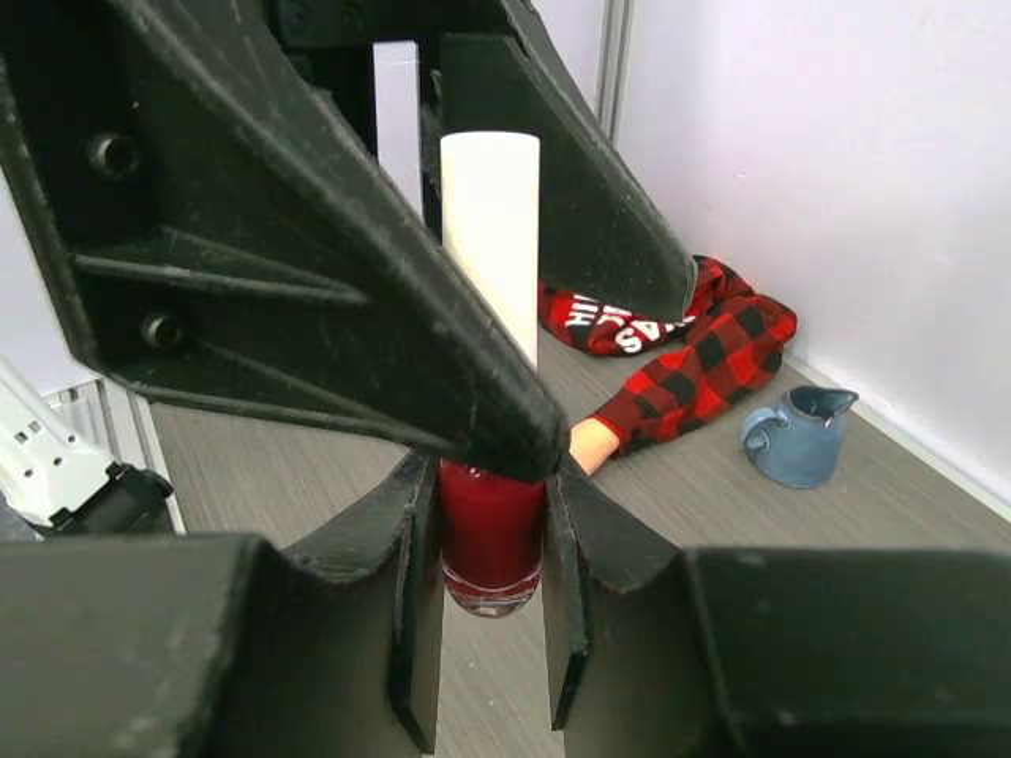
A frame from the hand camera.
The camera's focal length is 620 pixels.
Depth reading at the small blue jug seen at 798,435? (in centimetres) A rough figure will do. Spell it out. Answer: Sixty-one centimetres.
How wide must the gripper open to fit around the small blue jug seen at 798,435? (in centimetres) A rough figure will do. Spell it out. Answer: Ten centimetres.
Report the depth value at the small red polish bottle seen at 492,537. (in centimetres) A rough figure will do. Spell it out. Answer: Eleven centimetres.
